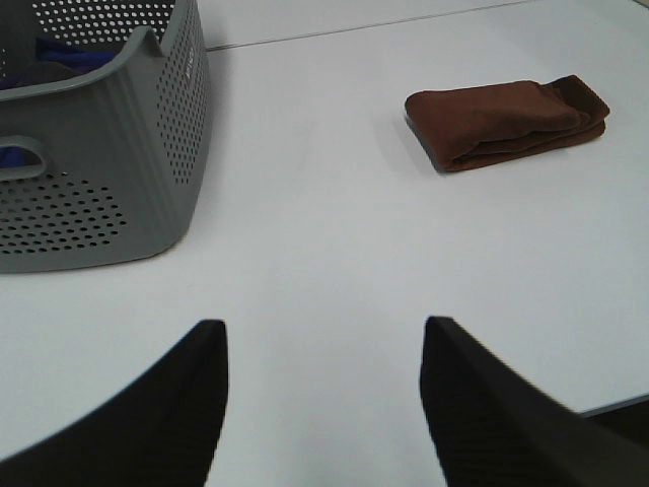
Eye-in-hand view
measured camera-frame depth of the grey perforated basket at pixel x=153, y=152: 38.6 cm
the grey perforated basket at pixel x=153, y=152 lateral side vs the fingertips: left
